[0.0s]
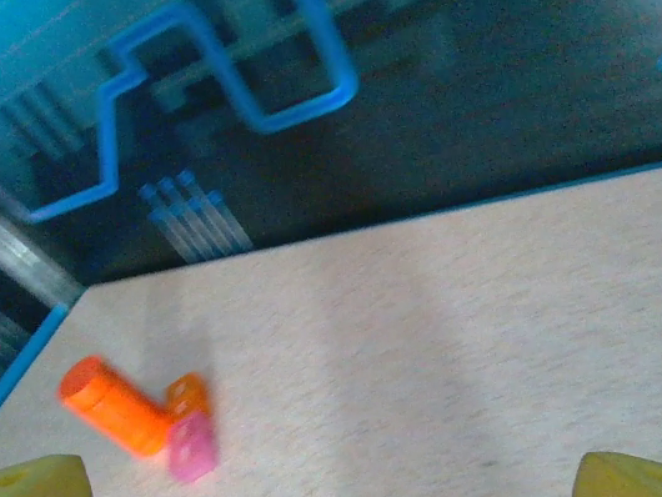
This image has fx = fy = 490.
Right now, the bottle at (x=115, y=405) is 0.41 meters from the gripper tips.
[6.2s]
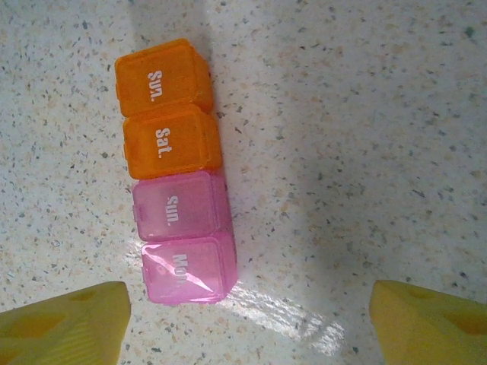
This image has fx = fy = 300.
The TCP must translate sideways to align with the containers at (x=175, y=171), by 0.03 meters left.
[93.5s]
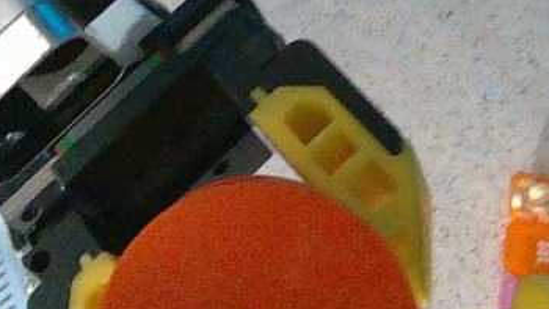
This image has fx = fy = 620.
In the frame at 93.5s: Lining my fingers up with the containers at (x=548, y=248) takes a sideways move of 0.16 meters right.
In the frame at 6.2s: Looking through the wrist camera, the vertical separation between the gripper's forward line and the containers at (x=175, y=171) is 0.02 meters up.
